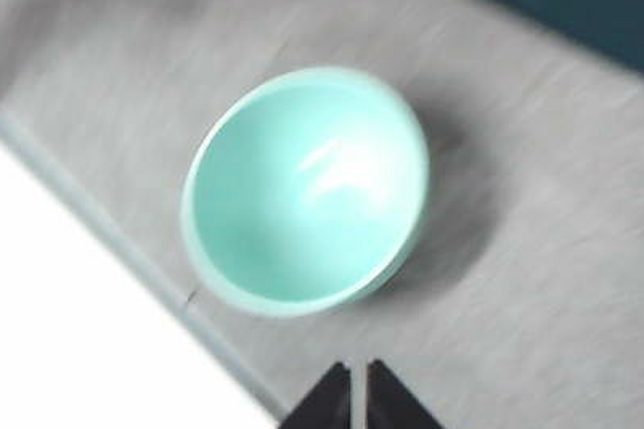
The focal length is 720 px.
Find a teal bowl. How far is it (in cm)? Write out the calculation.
Position in the image: (304, 201)
Opposite edges: (185, 192), (426, 192)
Size in the image = 426 - 185 = 241 px
Real size ≈ 11.7 cm
Depth = focal length * real size / size in the image = 720 * 11.7 / 241 = 35.0 cm
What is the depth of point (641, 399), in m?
0.31
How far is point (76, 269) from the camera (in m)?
0.43
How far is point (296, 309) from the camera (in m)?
0.31
